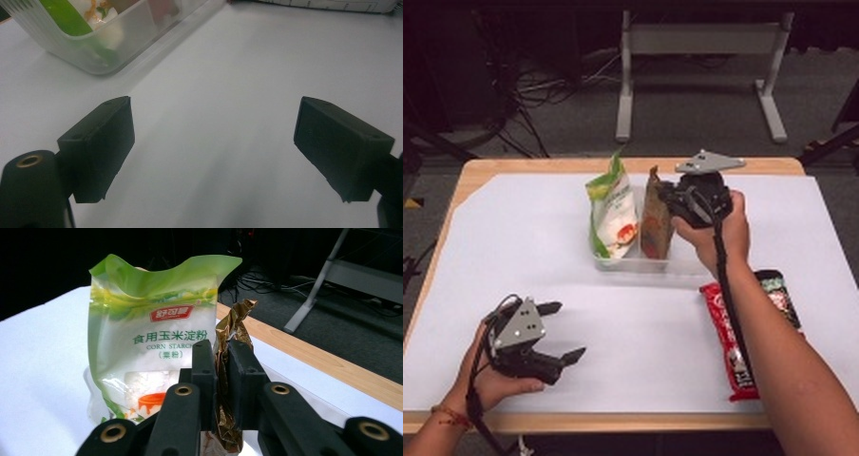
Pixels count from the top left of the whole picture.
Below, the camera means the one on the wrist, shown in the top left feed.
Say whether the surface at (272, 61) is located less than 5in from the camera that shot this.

No

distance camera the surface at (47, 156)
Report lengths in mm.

Roughly 67mm

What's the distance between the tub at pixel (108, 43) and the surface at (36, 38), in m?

Roughly 0.107m

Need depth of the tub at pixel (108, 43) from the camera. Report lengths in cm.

Roughly 19.1cm

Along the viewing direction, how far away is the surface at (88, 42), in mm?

Roughly 178mm

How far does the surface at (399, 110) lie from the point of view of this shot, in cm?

Roughly 15.8cm

